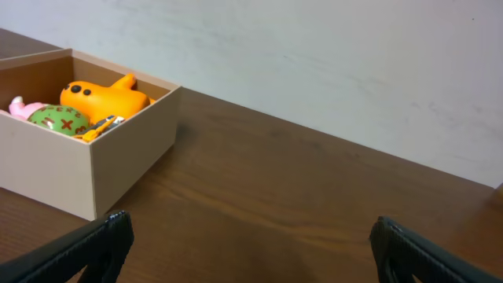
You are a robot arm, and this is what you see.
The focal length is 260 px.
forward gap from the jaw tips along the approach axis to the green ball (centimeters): 18.6
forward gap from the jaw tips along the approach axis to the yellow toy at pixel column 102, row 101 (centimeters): 25.2
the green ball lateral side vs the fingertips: left
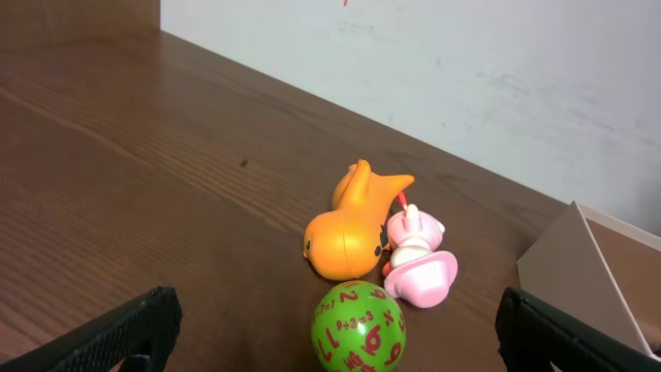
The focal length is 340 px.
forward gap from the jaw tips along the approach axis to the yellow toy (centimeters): 15.6
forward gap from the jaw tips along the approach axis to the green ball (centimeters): 7.8
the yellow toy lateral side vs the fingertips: right
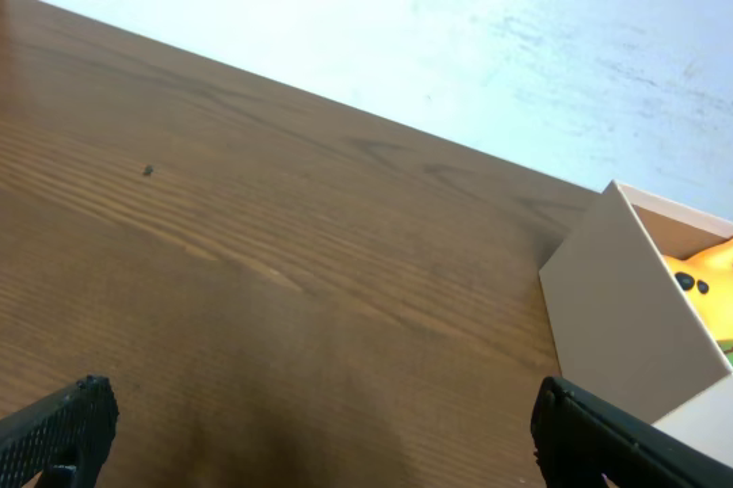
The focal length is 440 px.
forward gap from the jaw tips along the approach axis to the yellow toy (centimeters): 20.2
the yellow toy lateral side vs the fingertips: right
